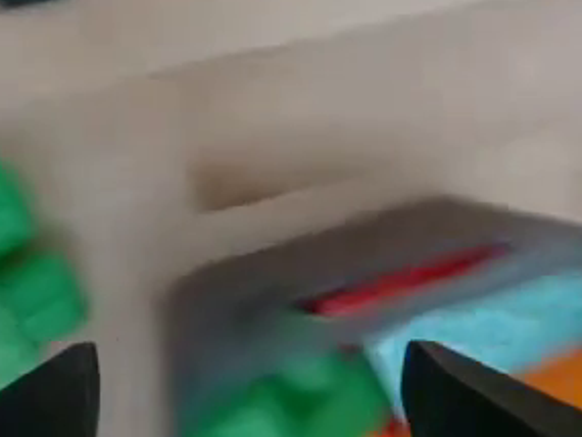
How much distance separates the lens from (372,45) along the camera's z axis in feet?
0.703

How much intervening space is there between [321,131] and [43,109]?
8.6cm

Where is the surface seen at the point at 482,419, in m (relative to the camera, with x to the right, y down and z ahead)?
(0.023, 0.025, 0.085)

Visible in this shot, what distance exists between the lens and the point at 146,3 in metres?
0.189

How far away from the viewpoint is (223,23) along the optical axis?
19.7 centimetres

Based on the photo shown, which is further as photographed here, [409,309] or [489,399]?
[409,309]

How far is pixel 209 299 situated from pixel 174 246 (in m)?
0.022

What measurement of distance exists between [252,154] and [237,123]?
11 millimetres

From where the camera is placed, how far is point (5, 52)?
179mm

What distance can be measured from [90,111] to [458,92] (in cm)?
11.8

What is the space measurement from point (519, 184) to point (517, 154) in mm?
11

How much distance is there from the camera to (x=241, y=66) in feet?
0.665

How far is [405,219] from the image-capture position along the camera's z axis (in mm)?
235

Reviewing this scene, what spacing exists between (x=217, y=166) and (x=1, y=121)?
0.218ft

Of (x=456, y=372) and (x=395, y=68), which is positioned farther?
(x=395, y=68)

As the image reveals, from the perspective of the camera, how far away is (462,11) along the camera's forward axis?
0.724ft

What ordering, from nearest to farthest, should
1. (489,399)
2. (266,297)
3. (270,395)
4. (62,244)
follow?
(489,399) → (270,395) → (62,244) → (266,297)

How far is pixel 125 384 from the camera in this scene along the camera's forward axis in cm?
21.9

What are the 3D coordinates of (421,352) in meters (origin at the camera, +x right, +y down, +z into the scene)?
(0.019, 0.020, 0.103)

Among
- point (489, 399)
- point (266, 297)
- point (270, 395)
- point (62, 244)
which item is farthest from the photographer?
point (266, 297)

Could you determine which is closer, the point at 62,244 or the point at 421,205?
the point at 62,244

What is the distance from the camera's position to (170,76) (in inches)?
7.73

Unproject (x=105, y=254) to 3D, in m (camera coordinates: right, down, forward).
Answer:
(-0.059, 0.011, 0.204)
